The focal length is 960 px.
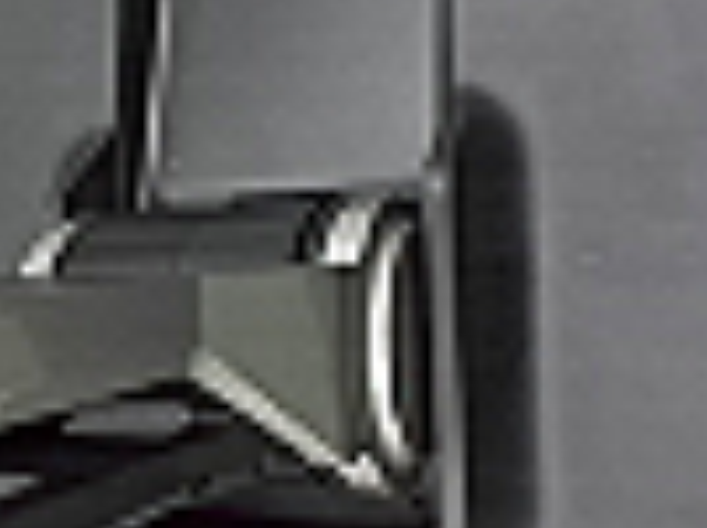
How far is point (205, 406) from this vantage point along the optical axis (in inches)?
12.27

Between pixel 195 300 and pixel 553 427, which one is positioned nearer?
pixel 195 300

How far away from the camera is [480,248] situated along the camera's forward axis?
0.418 meters

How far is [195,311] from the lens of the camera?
0.928ft

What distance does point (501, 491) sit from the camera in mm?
408

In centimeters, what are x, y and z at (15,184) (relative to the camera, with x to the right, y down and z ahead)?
(-20.1, -4.7, 54.9)

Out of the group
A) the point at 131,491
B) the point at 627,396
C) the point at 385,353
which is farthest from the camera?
the point at 627,396

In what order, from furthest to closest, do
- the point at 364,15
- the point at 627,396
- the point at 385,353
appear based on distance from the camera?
the point at 364,15
the point at 627,396
the point at 385,353

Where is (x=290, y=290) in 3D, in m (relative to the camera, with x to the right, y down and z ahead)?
(-0.022, 0.009, 0.328)

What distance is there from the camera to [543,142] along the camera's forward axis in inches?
16.32

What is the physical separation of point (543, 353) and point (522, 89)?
114 millimetres

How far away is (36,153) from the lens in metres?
0.544

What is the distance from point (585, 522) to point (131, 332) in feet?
0.743

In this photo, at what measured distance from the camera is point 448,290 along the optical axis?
38.9cm

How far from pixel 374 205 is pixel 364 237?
1.9cm

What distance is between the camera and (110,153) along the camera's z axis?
52.2 centimetres

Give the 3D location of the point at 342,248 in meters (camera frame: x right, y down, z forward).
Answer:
(-0.005, -0.006, 0.365)

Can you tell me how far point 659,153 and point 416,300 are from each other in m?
0.117

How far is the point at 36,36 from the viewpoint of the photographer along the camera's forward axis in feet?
1.810

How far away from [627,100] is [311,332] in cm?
17.3

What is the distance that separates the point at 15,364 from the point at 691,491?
0.279 m

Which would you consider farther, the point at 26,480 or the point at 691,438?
the point at 691,438

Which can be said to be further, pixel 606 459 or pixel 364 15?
pixel 364 15
